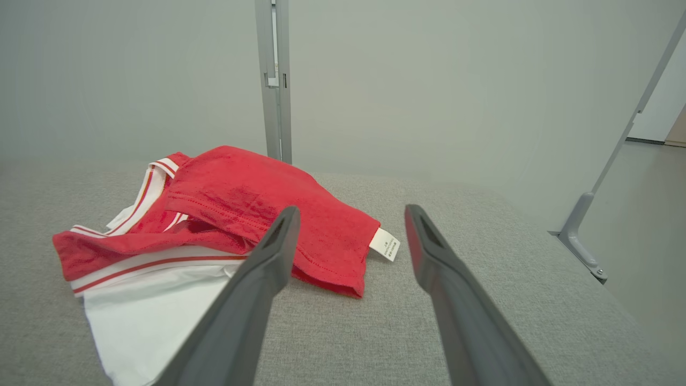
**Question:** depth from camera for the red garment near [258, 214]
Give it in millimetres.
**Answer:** about 243 mm

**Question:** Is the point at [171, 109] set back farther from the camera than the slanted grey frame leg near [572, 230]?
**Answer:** no

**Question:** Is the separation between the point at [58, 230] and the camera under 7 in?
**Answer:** no

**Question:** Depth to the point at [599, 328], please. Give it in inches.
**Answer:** about 9.6 in

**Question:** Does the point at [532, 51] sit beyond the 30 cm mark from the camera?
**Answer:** yes

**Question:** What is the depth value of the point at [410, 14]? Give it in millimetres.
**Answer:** about 610 mm

